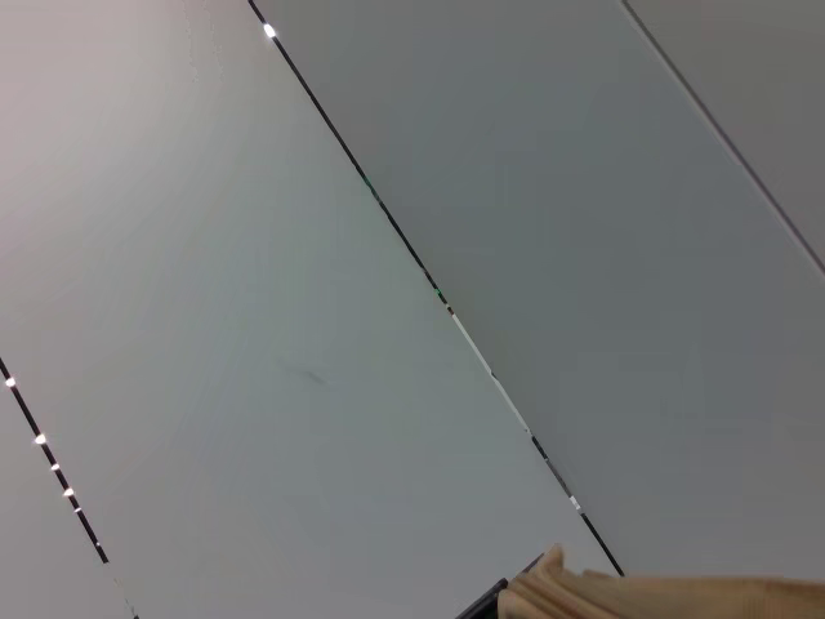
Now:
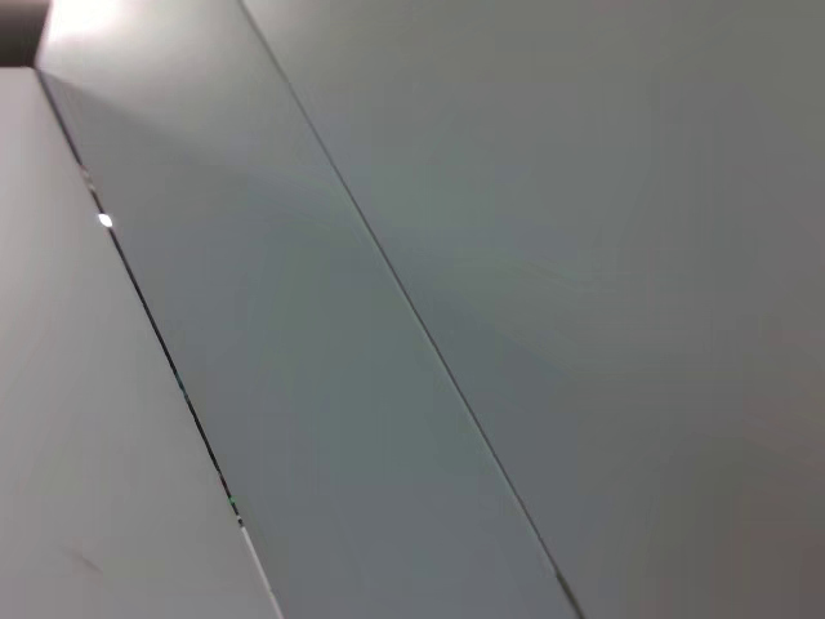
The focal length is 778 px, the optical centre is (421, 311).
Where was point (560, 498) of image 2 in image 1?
out of view
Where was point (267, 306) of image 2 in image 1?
[449, 73]
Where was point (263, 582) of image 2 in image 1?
[490, 380]
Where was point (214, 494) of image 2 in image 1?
[424, 296]
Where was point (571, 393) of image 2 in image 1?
out of view
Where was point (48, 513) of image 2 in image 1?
[264, 333]
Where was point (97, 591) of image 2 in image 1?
[326, 403]
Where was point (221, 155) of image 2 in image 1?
out of view
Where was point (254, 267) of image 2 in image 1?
[426, 26]
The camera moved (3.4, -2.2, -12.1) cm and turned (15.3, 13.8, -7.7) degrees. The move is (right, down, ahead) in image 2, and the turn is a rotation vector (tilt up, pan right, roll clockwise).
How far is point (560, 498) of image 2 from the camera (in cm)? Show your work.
In image 1: out of view, so can't triangulate
Depth by eye ≈ 59.9 cm
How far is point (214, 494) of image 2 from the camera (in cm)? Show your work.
In image 1: (424, 296)
Lens distortion: small
With the camera's turn undone = (424, 296) rotated by (-15.3, -13.8, 7.7) degrees = (217, 498)
Shift in y = 498 − 494 = 4 px, too small to triangulate
Depth by eye ≈ 91.9 cm
